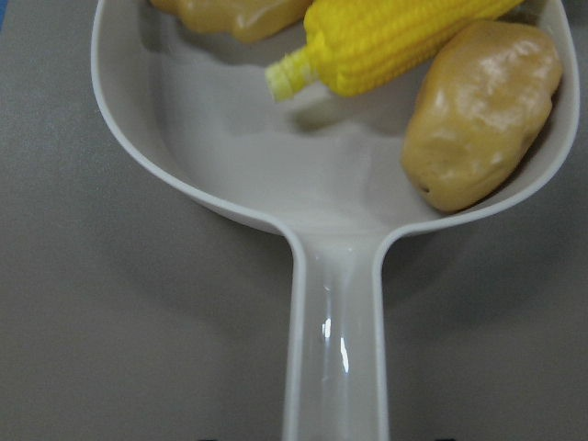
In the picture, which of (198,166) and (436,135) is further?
(198,166)

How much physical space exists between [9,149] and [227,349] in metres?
0.153

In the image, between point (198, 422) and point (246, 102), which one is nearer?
point (198, 422)

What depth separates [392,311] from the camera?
212mm

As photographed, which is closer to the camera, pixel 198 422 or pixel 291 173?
pixel 198 422

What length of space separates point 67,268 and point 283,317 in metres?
0.108

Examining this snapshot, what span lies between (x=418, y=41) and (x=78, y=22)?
0.608 feet

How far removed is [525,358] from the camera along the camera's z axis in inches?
8.25

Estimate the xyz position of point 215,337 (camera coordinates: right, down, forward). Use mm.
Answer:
(-38, 55, 204)

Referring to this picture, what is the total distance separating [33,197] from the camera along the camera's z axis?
0.215 meters

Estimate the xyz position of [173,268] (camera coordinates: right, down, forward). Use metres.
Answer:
(-0.060, 0.023, 0.211)

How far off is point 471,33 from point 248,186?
0.422 feet

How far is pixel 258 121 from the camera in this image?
22.9cm

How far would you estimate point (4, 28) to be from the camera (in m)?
0.235

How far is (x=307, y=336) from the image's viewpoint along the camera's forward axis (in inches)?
5.73

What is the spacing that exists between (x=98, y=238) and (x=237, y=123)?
0.092 m

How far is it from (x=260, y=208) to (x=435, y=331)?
106mm

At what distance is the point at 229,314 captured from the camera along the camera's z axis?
207mm

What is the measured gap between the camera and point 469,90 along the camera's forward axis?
0.187 metres

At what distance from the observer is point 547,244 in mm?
224

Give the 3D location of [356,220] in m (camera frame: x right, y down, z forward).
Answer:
(0.032, -0.001, 0.217)
